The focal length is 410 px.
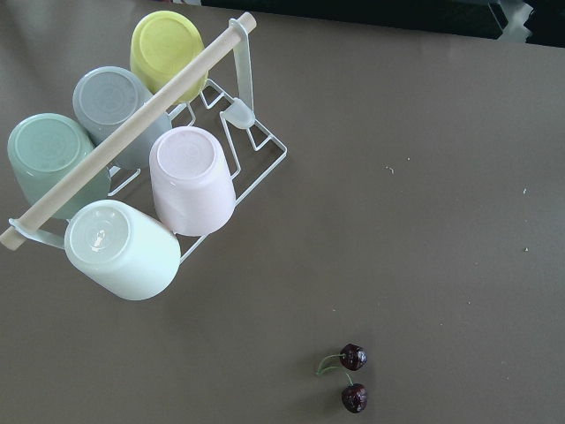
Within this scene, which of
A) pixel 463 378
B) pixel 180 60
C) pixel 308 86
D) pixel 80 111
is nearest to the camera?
pixel 80 111

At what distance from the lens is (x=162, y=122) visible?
1.187 feet

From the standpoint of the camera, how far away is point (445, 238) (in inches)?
18.90

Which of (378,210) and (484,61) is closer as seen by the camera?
(378,210)

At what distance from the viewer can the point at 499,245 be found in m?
0.483

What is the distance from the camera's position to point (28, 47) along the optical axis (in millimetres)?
493

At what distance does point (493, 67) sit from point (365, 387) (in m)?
0.425

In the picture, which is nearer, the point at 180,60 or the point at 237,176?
the point at 180,60

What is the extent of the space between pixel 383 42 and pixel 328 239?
10.43 inches

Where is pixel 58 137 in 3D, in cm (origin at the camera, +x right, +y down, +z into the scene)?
(-17.2, -5.9, 31.5)

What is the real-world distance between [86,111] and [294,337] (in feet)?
0.986

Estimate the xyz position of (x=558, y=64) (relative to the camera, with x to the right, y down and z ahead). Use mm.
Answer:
(359, -195, 532)

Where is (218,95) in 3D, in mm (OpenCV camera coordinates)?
(-77, -141, 488)

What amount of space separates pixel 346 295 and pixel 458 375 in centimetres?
15.0

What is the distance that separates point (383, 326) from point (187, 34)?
1.159 ft

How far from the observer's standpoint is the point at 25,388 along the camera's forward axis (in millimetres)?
422

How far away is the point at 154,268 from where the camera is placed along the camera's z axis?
0.332 meters

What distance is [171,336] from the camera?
44.2 cm

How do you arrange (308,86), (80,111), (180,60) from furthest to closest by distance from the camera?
(308,86)
(180,60)
(80,111)

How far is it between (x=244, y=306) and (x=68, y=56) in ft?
1.202

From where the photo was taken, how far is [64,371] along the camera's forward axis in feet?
1.405

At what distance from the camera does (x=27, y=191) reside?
1.063 feet
